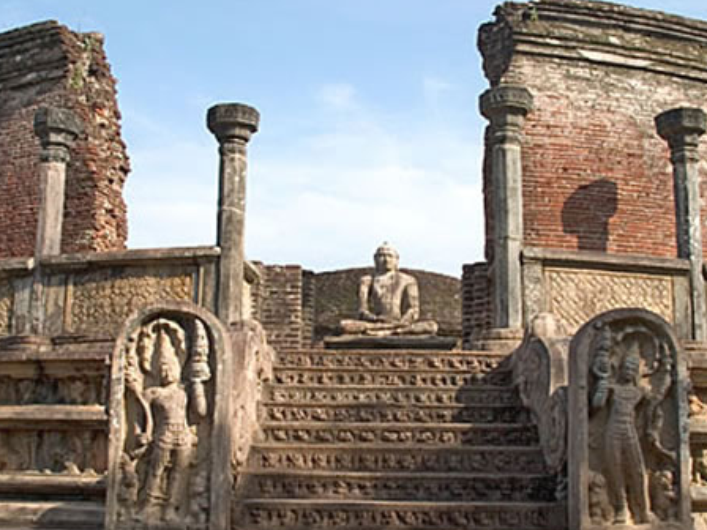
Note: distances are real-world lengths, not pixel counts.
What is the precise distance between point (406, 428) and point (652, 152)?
8445 millimetres

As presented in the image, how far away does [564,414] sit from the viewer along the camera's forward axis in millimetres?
6623

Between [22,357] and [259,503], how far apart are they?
3.65m

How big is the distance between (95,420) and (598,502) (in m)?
4.69

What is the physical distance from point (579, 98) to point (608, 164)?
1055 mm

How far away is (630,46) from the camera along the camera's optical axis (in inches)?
566

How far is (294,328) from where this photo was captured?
54.9 feet

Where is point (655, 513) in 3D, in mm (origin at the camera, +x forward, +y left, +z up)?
(6018, -1900, -1563)

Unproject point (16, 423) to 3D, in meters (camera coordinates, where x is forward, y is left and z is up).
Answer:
(8.95, 3.14, -1.48)

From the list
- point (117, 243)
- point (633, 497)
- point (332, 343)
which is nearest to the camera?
point (633, 497)

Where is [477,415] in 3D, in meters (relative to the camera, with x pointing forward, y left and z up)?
(7.82, -1.01, -1.23)

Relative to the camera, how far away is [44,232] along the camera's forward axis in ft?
34.0

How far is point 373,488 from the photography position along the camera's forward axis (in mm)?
6755

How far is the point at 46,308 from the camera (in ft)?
31.4

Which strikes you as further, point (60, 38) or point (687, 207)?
point (60, 38)

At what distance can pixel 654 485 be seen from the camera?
240 inches

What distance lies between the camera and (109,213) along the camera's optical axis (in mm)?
15103

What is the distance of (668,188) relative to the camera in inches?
561

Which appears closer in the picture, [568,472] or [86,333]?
[568,472]

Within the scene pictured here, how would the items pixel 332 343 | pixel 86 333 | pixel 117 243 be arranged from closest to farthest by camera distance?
pixel 86 333
pixel 332 343
pixel 117 243

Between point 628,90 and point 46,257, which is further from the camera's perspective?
point 628,90

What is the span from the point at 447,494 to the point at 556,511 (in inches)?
31.3

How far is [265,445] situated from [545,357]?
222 cm
